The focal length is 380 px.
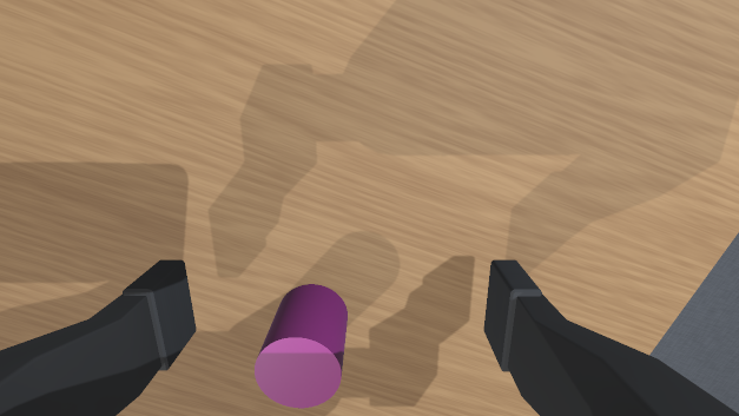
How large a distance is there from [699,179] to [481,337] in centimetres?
8.1

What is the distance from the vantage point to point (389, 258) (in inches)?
4.70

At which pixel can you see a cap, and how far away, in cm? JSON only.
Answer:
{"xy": [304, 348], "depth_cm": 9.7}

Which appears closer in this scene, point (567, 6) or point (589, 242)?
point (567, 6)

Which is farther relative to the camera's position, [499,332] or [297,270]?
[297,270]

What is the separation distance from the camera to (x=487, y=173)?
4.36 inches

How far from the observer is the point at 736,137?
4.21 inches

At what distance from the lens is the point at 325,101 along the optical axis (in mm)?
105

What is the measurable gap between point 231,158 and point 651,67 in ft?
0.39

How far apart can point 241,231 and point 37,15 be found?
0.251ft

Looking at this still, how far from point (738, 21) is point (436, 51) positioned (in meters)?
0.08

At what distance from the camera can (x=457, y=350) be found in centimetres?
13.0

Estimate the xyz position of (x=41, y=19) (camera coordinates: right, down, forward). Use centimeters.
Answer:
(-8.6, -4.9, 9.9)

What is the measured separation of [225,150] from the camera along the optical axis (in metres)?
0.11

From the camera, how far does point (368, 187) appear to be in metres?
0.11

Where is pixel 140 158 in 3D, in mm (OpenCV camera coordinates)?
(-67, -14, 110)

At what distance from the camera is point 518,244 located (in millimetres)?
118
